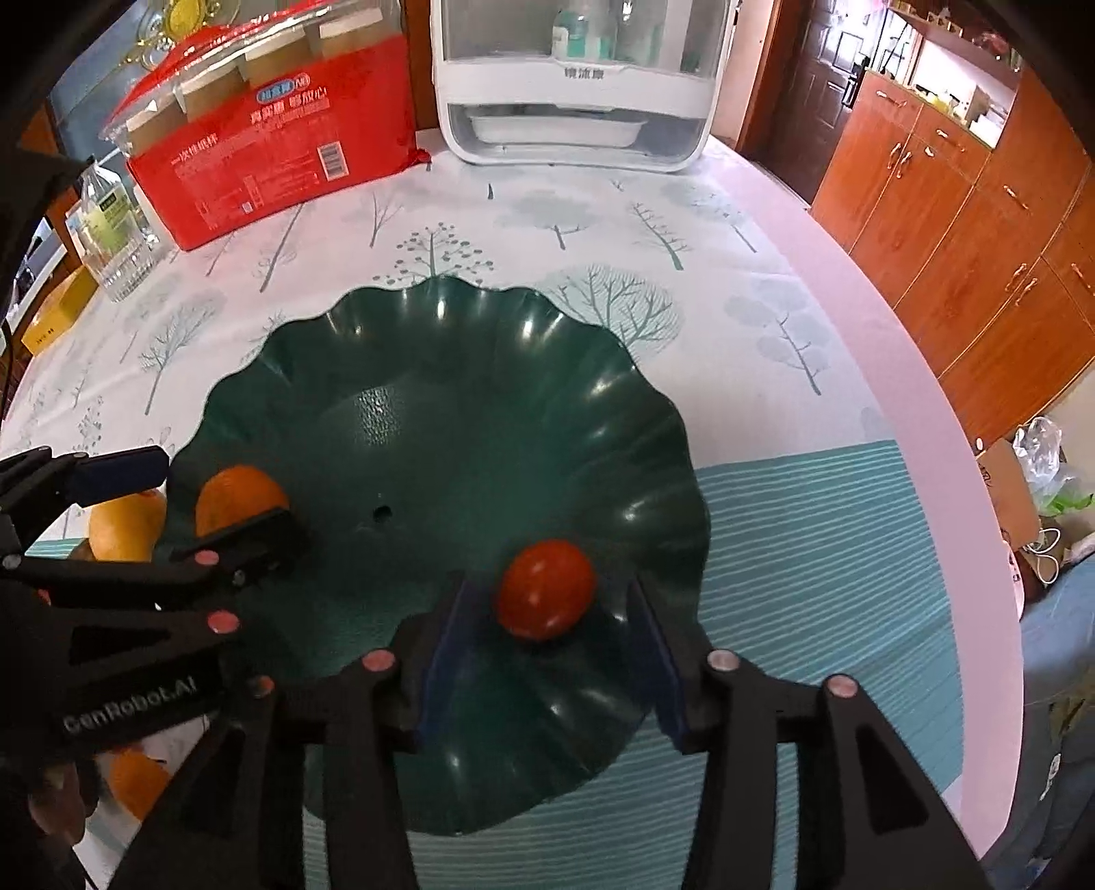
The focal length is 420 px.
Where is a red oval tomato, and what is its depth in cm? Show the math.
Pixel: (549, 585)
Edges: (511, 633), (579, 549)
Size in pixels = sqrt((579 - 511)^2 + (633 - 549)^2) = 108 px
Real size: about 3.5 cm
Depth = focal length * real size / size in pixels = 420 * 3.5 / 108 = 13.6 cm
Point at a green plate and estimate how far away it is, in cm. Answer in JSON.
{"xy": [435, 428], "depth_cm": 17.7}
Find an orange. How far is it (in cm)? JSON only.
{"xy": [241, 492], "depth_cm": 12.8}
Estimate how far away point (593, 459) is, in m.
0.17
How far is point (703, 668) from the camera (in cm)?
7.4
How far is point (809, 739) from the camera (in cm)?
6.0
